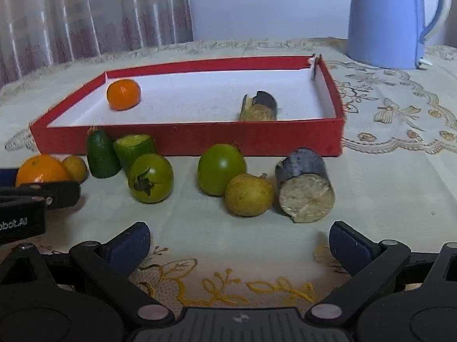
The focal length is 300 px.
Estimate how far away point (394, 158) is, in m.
0.23
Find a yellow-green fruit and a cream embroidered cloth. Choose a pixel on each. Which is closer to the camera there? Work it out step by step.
Yellow-green fruit: pixel (248, 194), depth ≈ 17.8 cm
Cream embroidered cloth: pixel (452, 149), depth ≈ 23.6 cm
Depths: 17.8 < 23.6
Closer: yellow-green fruit
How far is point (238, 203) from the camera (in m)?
0.18
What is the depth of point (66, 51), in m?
0.96
